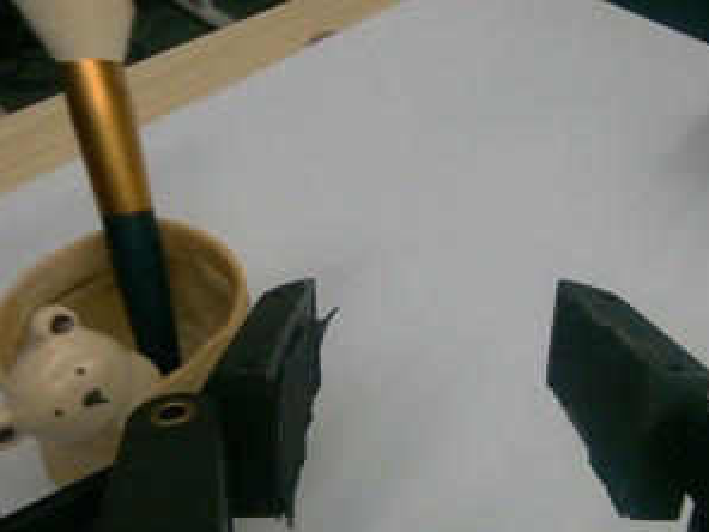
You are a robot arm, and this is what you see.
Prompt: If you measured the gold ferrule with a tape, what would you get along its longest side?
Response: 4.5 centimeters

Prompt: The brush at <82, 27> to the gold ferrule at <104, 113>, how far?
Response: 2.4 centimeters

